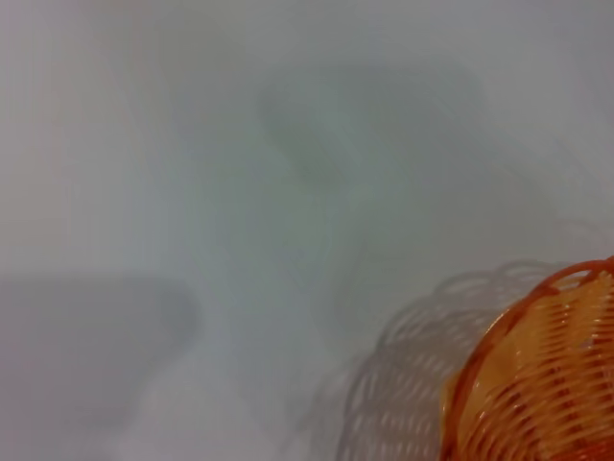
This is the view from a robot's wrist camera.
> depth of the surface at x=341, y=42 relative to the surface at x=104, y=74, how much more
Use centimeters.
About 4.0cm.
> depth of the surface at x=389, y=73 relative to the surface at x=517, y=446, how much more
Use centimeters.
About 5.7cm.
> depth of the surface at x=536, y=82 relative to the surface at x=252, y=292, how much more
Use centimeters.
About 8.4cm.
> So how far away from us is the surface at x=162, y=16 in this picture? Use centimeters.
It's about 24.4cm away.
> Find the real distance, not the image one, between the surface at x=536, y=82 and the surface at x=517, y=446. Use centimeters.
Roughly 18.2cm.
